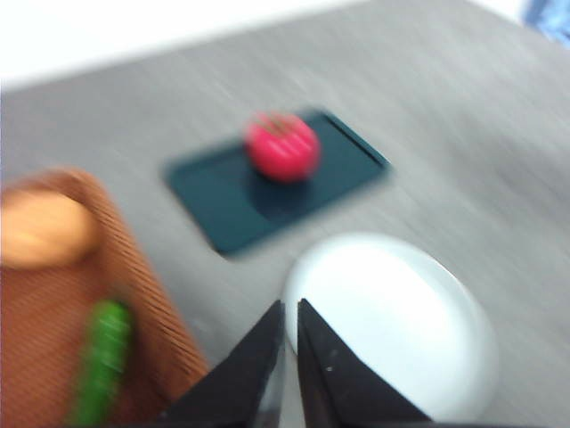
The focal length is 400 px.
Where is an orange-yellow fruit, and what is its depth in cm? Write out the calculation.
Position in the image: (44, 227)
Edge pixels: (48, 191), (48, 267)
Size in the image = 267 - 191 = 76 px
Real size ≈ 7.3 cm
Depth = focal length * real size / size in the image = 400 * 7.3 / 76 = 38.4 cm
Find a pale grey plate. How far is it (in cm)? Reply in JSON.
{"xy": [392, 325], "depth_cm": 39.5}
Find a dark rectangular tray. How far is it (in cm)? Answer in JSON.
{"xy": [223, 201], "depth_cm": 48.7}
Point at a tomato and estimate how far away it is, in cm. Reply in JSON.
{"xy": [282, 148], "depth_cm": 47.7}
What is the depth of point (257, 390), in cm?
7.7
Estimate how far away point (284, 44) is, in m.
0.762
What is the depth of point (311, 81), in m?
0.687
